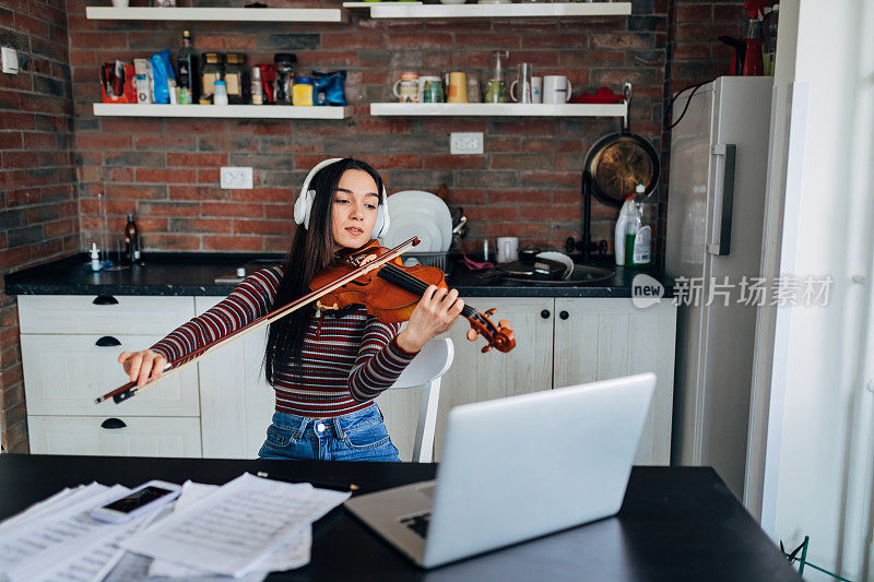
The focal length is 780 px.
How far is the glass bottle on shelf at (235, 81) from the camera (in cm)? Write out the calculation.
Endpoints: (237, 52), (237, 103)
Physical span ≈ 19.5 cm
Span in pixels = 103 - 52 = 51 px
Distance from the camera = focal length · physical span / span in pixels = 780 · 19.5 / 51 = 298.2 cm
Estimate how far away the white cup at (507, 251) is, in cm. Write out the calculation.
Endpoints: (507, 236), (507, 263)
Physical span ≈ 10.3 cm
Span in pixels = 263 - 236 = 27 px
Distance from the camera = focal length · physical span / span in pixels = 780 · 10.3 / 27 = 297.6 cm
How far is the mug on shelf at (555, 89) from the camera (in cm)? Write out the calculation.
Endpoints: (542, 89), (572, 89)
Physical span ≈ 11.0 cm
Span in pixels = 572 - 542 = 30 px
Distance from the camera = focal length · physical span / span in pixels = 780 · 11.0 / 30 = 286.0 cm
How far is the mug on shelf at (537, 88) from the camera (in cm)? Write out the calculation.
Endpoints: (536, 75), (536, 103)
Physical span ≈ 10.5 cm
Span in pixels = 103 - 75 = 28 px
Distance from the camera = focal length · physical span / span in pixels = 780 · 10.5 / 28 = 292.5 cm
